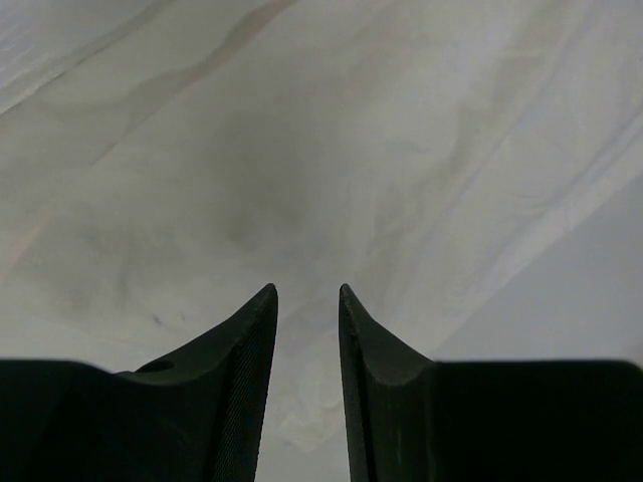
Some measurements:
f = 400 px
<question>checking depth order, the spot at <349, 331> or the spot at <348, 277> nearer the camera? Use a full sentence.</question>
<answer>Of the spot at <349, 331> and the spot at <348, 277>, the shallower in depth is the spot at <349, 331>.</answer>
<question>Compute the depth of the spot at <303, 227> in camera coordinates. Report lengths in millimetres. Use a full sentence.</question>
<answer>The spot at <303, 227> is at a depth of 189 mm.</answer>
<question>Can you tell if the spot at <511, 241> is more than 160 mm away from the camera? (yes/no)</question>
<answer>Yes</answer>
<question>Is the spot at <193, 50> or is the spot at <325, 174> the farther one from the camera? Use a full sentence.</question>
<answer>Seen from the camera, of the spot at <193, 50> and the spot at <325, 174> the further one is the spot at <325, 174>.</answer>
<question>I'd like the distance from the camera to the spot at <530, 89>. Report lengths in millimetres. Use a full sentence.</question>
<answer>The z-distance from the camera to the spot at <530, 89> is 196 mm.</answer>
